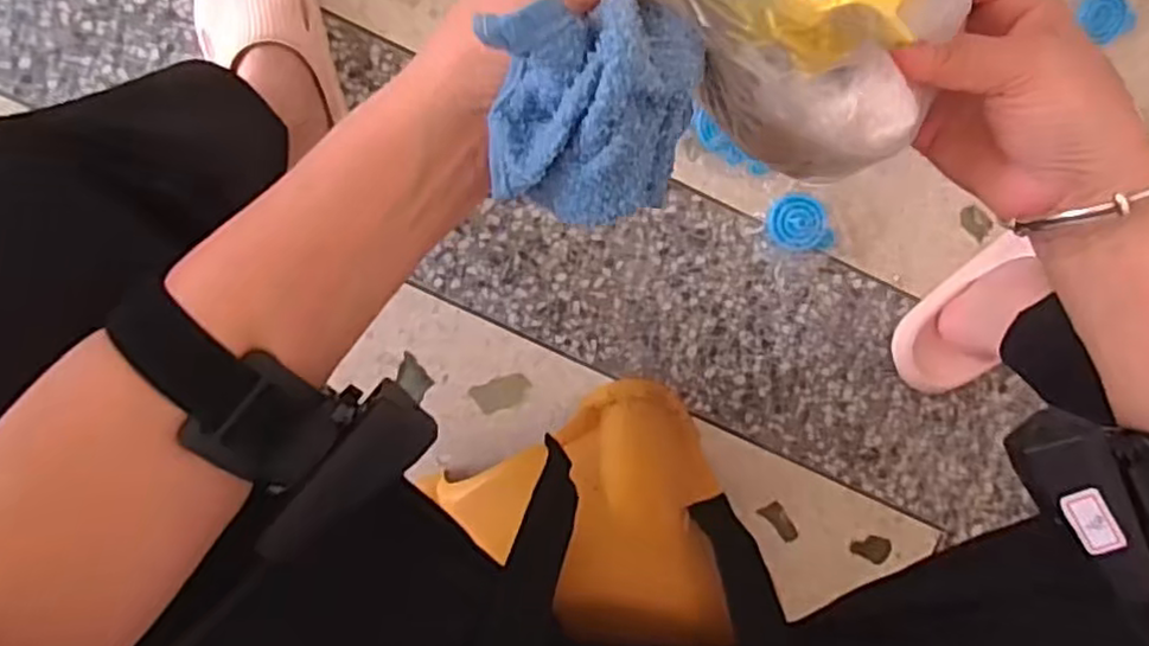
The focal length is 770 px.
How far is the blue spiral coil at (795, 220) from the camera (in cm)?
73.8
